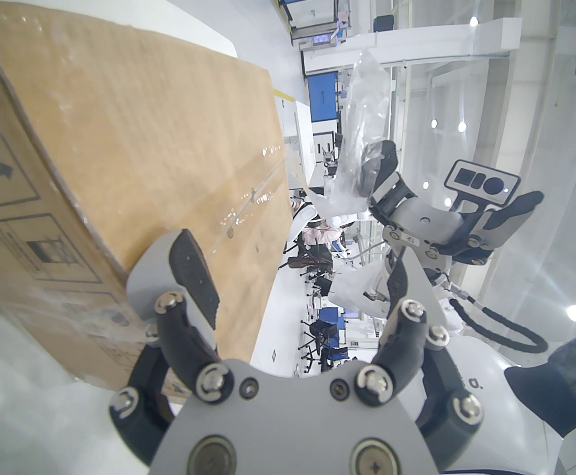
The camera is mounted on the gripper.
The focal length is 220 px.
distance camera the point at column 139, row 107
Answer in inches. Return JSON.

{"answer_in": 3.4}

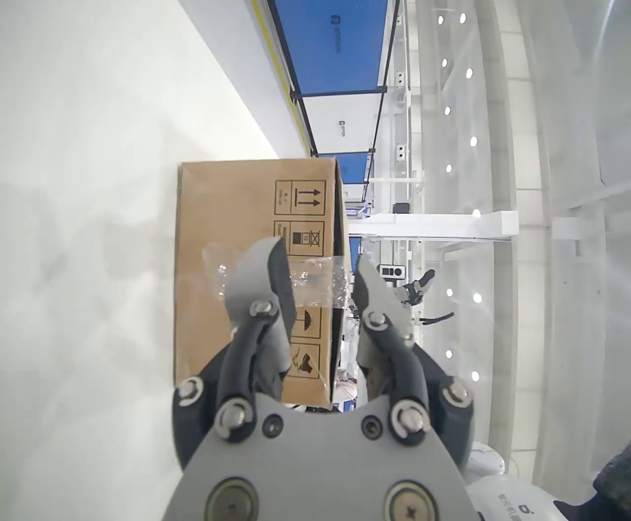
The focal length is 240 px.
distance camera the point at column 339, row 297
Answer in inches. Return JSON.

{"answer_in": 8.3}

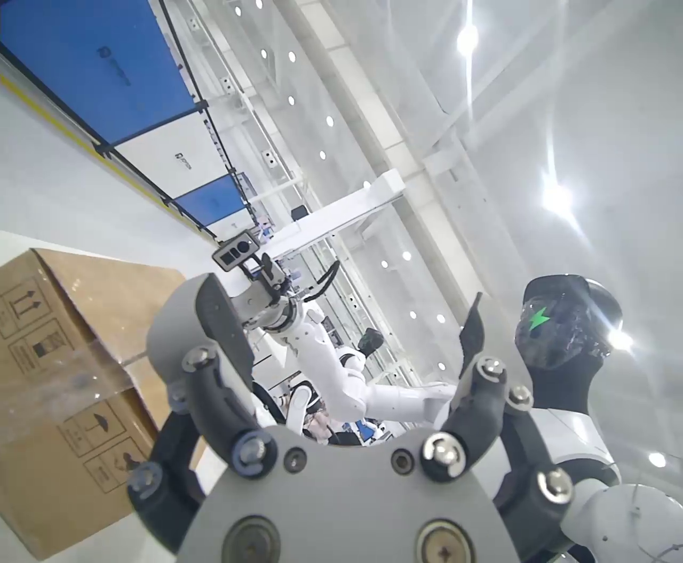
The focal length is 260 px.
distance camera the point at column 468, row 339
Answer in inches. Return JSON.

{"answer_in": 4.0}

